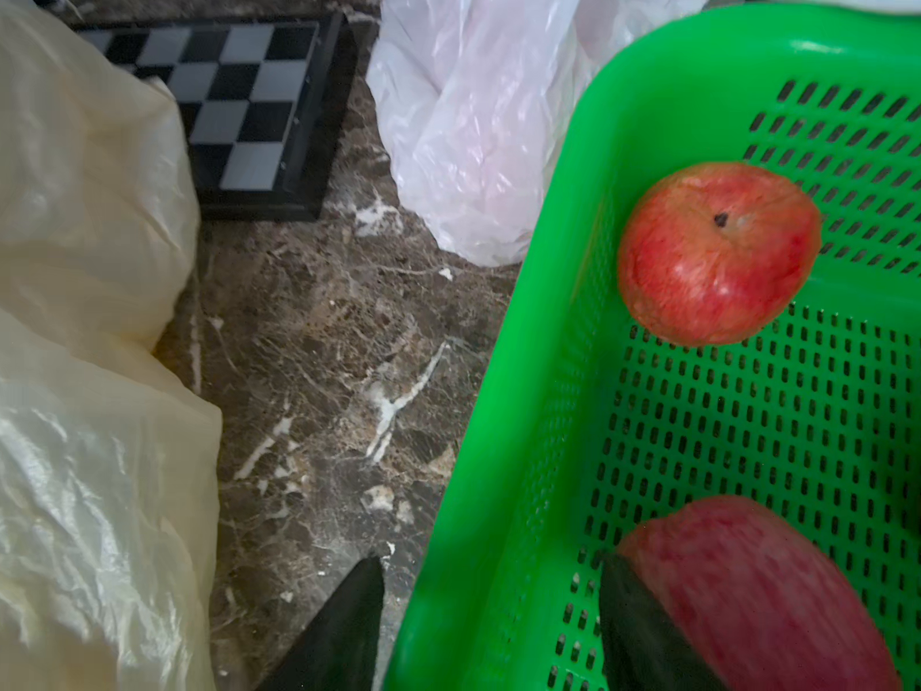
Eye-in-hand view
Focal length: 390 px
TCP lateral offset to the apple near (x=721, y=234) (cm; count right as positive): 8.4
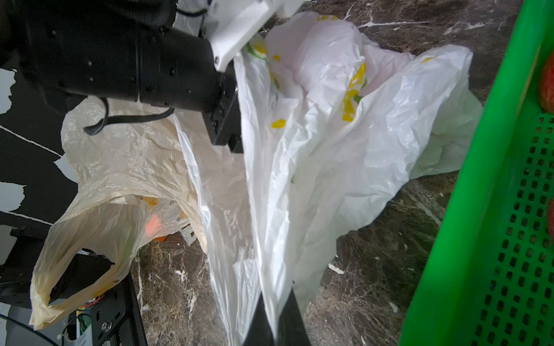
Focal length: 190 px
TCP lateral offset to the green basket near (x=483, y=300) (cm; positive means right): 16.5
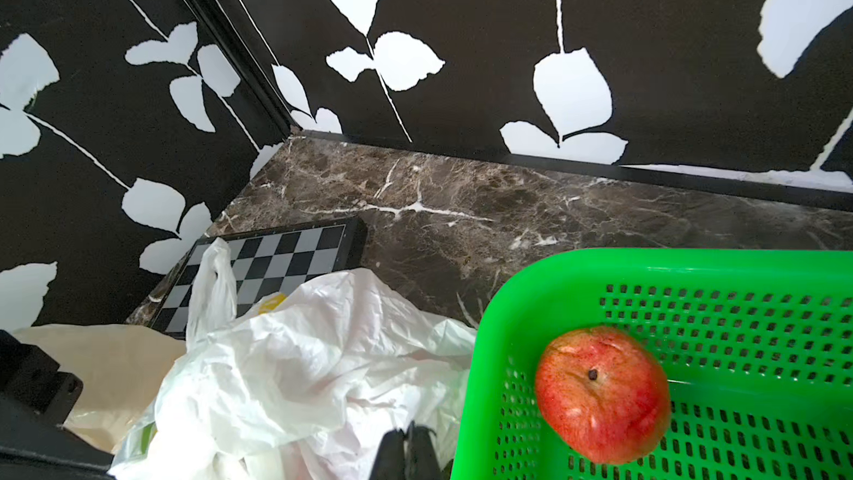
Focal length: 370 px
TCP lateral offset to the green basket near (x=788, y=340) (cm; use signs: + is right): 21.1
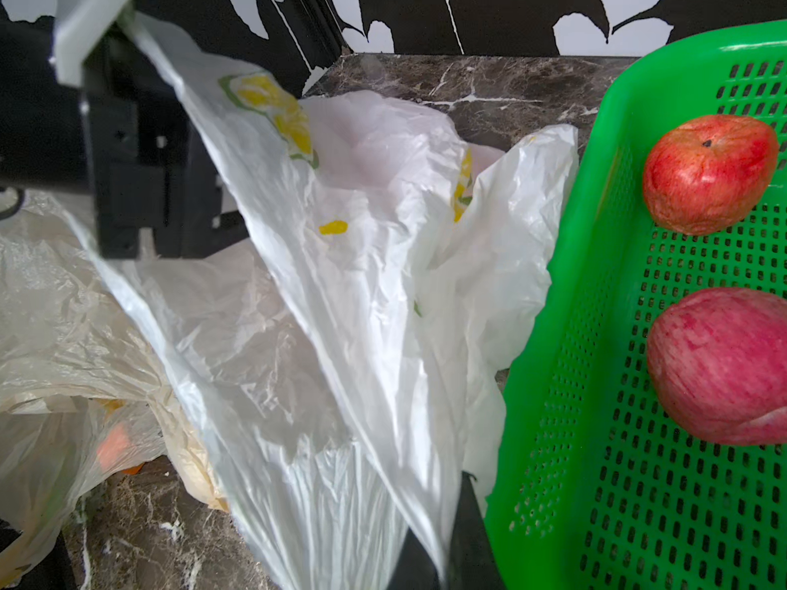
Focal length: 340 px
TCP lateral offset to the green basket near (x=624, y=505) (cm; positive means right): 10.3
